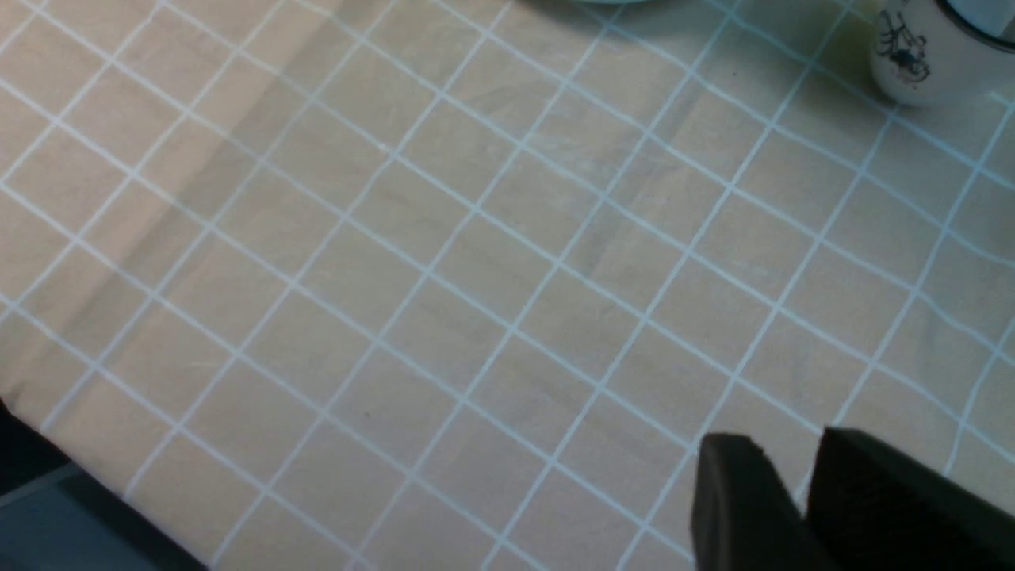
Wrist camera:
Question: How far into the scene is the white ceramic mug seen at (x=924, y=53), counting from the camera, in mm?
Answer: about 306 mm

